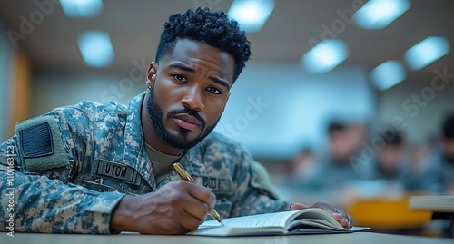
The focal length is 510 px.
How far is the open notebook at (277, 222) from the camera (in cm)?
108.8
